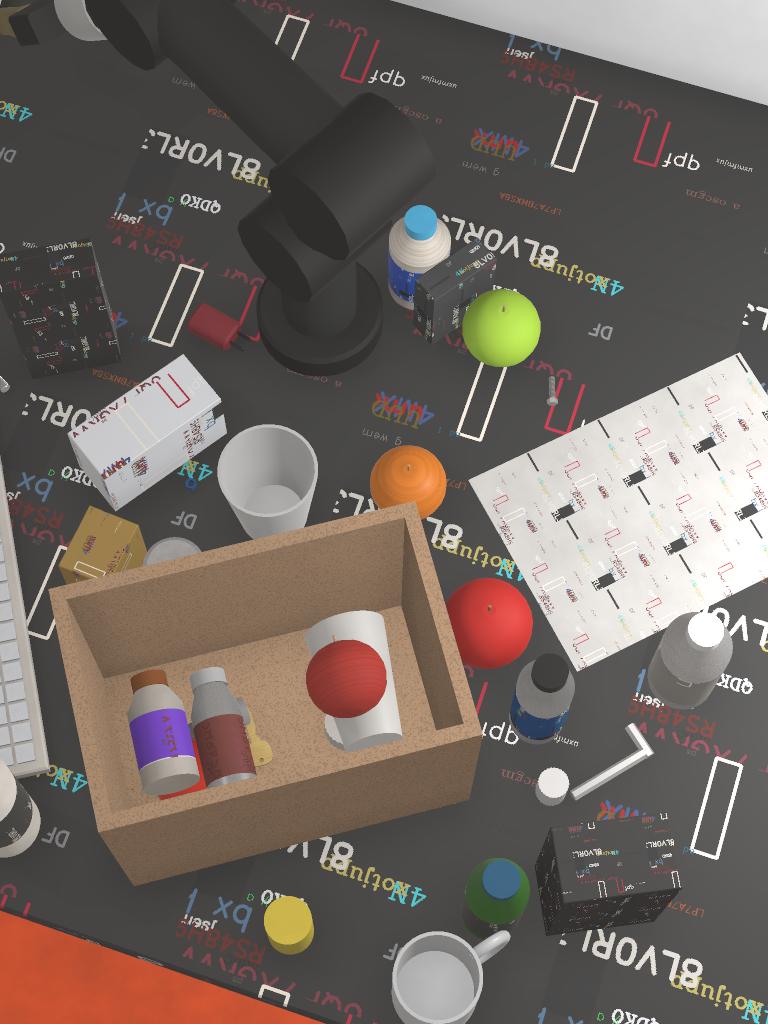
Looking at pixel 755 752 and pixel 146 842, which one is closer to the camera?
pixel 146 842

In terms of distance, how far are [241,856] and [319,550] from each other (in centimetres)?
29.0

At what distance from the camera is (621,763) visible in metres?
1.618

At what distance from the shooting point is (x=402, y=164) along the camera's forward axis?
145.4 centimetres

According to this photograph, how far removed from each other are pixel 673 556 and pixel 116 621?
52.2 centimetres

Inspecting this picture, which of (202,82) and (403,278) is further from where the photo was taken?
(403,278)

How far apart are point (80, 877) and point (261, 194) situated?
69.7 centimetres

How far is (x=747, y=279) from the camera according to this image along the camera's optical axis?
1.809 m

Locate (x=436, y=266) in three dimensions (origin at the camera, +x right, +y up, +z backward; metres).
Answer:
(0.049, 0.228, -1.710)

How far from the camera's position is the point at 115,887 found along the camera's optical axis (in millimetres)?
1584

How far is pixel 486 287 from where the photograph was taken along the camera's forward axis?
5.752 ft

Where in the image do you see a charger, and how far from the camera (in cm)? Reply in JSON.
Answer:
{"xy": [215, 327], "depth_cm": 176.3}

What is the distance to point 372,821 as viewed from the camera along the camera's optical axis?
1594 millimetres

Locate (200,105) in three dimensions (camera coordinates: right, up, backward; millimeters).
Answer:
(-188, 416, -1881)

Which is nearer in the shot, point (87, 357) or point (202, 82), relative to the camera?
point (202, 82)

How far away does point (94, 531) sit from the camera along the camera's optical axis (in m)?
1.605

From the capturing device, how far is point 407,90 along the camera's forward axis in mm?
1889

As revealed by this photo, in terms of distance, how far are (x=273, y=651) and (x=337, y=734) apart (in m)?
0.105
